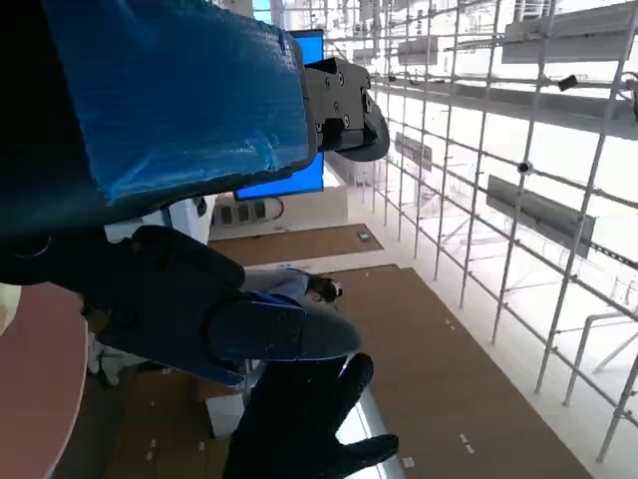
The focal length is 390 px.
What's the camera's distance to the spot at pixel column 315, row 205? The spot at pixel column 315, row 205 sits about 3.73 metres away.
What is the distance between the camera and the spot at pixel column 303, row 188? Approximately 1.34 metres.
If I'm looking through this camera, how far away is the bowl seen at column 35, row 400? Its depth is about 0.27 metres.
